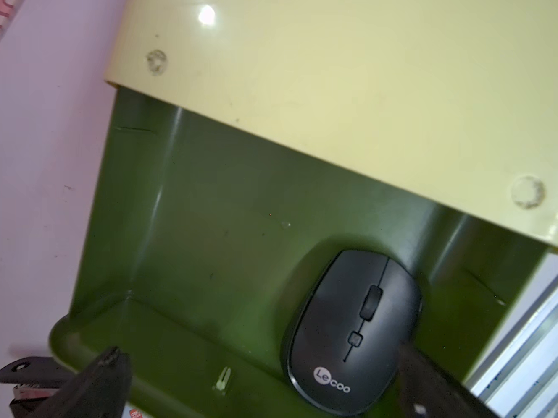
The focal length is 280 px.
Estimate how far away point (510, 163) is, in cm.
9.0
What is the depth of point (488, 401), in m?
0.292
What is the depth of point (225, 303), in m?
0.187
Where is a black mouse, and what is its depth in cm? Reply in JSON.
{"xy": [354, 322], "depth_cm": 14.9}
